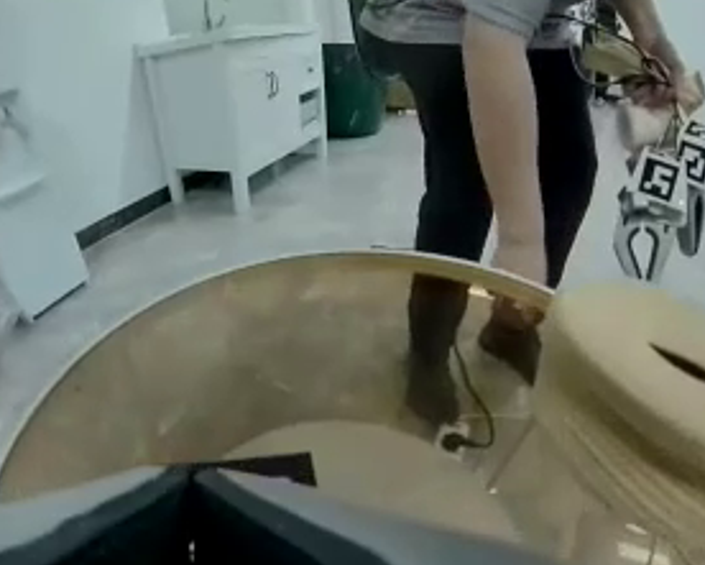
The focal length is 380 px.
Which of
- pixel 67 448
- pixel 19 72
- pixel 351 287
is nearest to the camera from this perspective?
pixel 67 448

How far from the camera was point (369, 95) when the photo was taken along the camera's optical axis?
8.907 ft

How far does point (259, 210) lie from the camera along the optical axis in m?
1.777

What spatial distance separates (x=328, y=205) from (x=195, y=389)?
1473 mm

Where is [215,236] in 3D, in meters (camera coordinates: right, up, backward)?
(-0.556, 0.196, -1.543)

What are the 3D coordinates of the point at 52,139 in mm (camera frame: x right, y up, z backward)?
(-1135, 596, -1149)

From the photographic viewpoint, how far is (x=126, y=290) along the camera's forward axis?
1.200m

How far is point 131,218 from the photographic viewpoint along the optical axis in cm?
165.3

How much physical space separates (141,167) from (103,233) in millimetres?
392

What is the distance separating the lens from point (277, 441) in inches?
21.05

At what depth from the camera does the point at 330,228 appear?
1.630 metres

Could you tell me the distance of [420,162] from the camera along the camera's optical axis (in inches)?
94.52

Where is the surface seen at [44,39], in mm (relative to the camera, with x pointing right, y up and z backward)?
(-1080, 974, -998)

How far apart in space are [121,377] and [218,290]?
6.21 inches

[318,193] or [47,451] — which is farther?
[318,193]

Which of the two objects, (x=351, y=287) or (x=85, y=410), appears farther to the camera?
(x=351, y=287)

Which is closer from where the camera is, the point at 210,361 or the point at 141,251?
the point at 210,361

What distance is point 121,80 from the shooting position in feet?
4.572

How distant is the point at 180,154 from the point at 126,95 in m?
0.388

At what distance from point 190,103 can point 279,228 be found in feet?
2.314

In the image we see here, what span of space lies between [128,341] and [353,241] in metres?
1.217

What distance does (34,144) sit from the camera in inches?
34.86

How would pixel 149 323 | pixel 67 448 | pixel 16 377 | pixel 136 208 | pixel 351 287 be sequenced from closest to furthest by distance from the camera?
pixel 67 448 → pixel 149 323 → pixel 351 287 → pixel 16 377 → pixel 136 208
